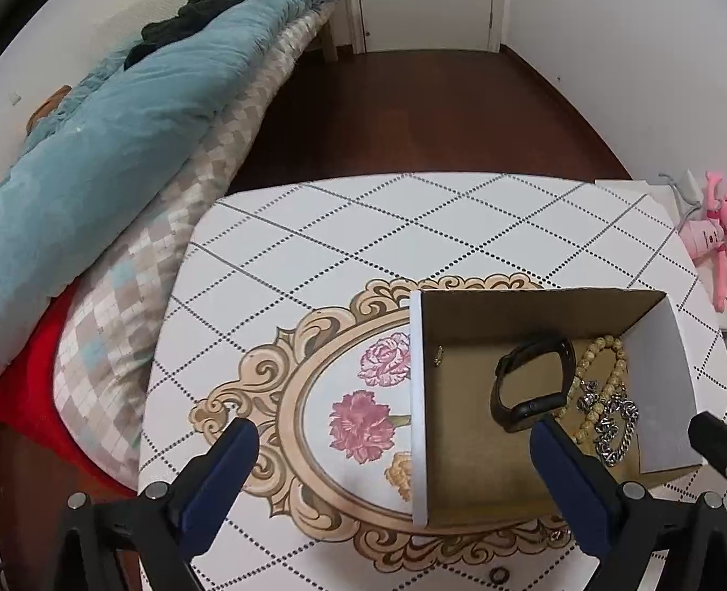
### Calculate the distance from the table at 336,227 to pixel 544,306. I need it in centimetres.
19.3 cm

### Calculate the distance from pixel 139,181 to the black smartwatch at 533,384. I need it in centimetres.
44.0 cm

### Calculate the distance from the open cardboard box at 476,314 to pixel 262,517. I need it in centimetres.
19.7 cm

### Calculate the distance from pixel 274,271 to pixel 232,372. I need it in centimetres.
9.4 cm

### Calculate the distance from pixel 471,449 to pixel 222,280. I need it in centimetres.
25.0 cm

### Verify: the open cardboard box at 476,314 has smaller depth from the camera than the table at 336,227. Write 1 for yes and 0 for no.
1

